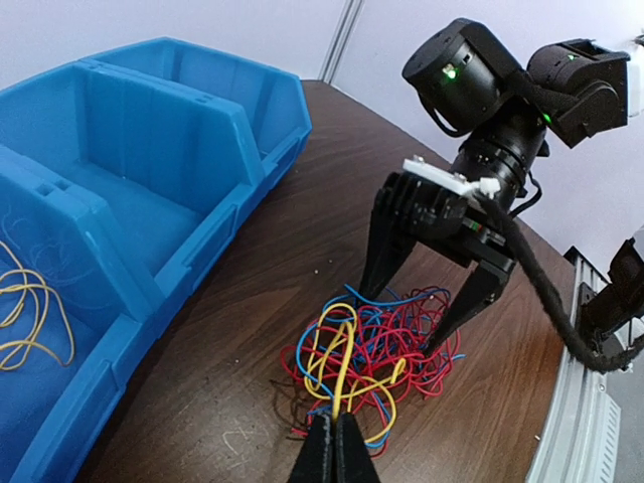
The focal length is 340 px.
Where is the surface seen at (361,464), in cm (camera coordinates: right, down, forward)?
(0.7, 4.7, 6.5)

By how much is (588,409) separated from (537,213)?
42.9cm

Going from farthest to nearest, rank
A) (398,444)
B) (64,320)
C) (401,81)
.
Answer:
(401,81) → (398,444) → (64,320)

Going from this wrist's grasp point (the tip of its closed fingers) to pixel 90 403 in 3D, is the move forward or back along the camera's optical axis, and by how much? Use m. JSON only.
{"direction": "forward", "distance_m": 0.032}

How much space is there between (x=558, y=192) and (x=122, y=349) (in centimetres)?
71.8

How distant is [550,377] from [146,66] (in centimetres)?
60.8

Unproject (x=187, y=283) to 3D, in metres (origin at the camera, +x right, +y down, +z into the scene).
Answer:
(-0.095, 0.021, 0.211)

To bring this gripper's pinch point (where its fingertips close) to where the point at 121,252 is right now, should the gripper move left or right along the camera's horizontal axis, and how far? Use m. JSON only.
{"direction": "left", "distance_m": 0.107}

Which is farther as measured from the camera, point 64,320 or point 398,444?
point 398,444

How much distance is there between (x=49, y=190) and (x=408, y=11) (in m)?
0.759

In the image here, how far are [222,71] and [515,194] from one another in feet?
1.158

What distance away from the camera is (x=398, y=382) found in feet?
0.820

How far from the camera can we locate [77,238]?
129 mm

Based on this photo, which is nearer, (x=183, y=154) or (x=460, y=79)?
(x=460, y=79)

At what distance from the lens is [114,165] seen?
29.7 cm

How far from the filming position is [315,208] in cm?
37.7

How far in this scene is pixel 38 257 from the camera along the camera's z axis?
0.158 m

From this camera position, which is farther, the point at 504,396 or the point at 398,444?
the point at 504,396

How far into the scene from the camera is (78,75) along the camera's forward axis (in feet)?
0.781

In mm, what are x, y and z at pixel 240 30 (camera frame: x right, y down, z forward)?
(-171, -421, 537)

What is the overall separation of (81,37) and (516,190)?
578 mm

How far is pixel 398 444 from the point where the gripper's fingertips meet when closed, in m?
0.158

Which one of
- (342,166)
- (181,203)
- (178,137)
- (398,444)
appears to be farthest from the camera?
(342,166)

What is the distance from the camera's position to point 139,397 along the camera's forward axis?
0.591 ft

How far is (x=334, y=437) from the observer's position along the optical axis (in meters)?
0.084

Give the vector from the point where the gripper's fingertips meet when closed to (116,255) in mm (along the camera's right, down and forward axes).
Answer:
(-107, -51, 52)

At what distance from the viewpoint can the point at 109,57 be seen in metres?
0.272
